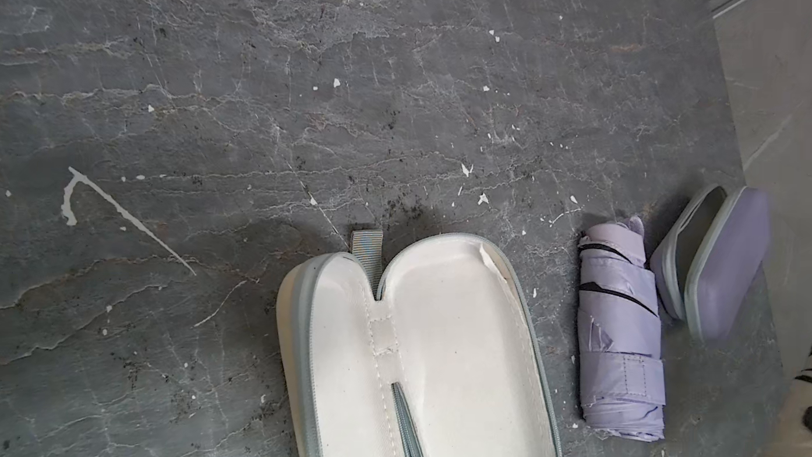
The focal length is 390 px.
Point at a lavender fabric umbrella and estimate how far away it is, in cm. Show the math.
Position in the image: (619, 318)
Edges: (614, 222), (624, 437)
Size in the image = √((624 − 614)² + (437 − 222)²) = 215 px
Physical size ≈ 16.0 cm
Distance from the camera = focal length × physical size ÷ size in the image = 390 × 16.0 ÷ 215 = 29.0 cm
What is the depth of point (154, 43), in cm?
20.4
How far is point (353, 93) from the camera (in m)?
0.258
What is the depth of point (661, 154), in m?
0.439
